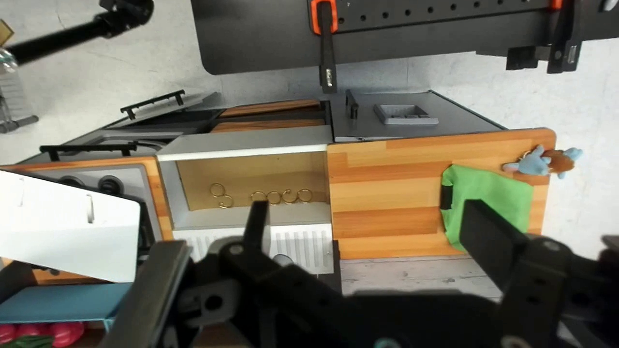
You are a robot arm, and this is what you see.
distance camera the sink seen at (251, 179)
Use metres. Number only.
0.793
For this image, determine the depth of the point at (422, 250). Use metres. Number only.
0.755
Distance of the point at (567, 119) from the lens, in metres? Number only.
1.266
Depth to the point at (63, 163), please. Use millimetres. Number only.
744
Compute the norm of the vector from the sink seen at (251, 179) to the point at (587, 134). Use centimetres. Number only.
124.4
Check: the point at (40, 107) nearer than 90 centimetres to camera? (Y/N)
N
